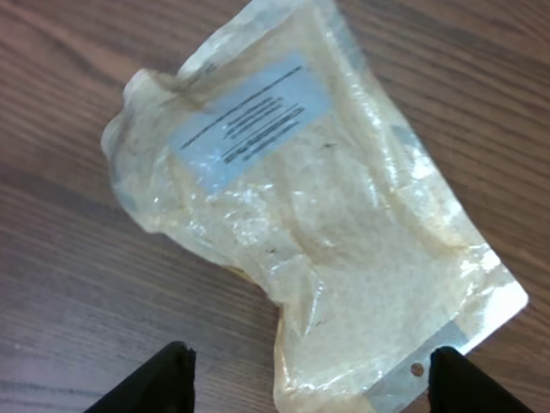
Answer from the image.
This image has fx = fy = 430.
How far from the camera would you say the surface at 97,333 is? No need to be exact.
24 centimetres, roughly.
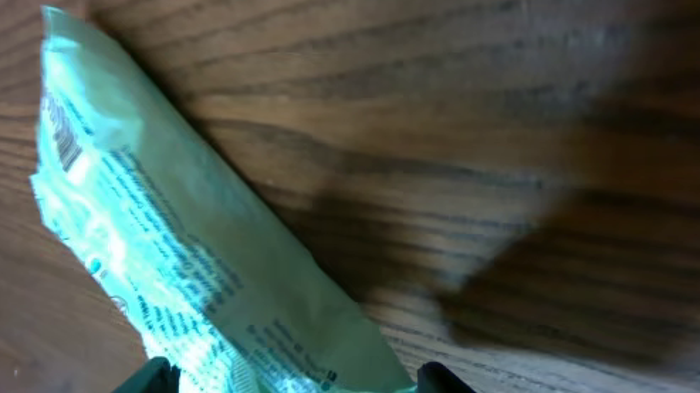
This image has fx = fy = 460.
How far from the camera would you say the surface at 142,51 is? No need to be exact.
11 centimetres, roughly.
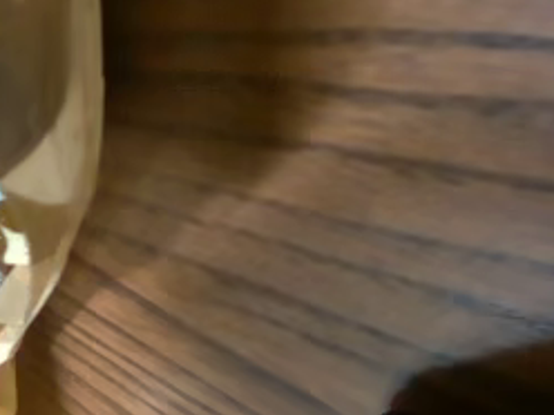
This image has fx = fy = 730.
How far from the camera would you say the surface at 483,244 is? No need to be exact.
8 centimetres, roughly.
